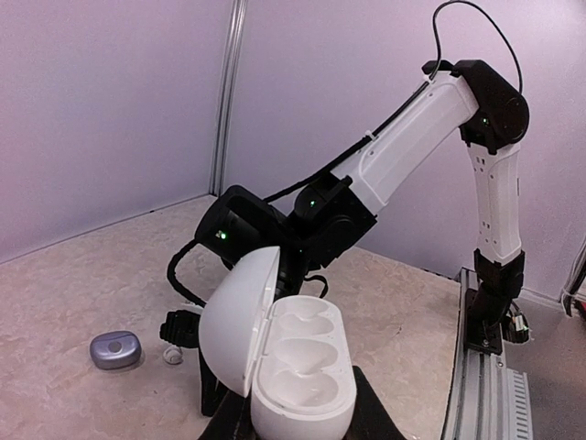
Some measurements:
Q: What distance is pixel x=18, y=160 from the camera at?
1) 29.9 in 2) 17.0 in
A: 2
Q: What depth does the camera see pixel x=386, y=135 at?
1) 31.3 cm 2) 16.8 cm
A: 1
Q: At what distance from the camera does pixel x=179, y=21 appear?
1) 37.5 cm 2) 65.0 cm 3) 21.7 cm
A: 2
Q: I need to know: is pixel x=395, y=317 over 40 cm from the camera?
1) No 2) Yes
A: 2
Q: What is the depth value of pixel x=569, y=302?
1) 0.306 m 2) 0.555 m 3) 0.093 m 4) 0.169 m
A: 2
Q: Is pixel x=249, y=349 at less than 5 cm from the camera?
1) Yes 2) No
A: 2
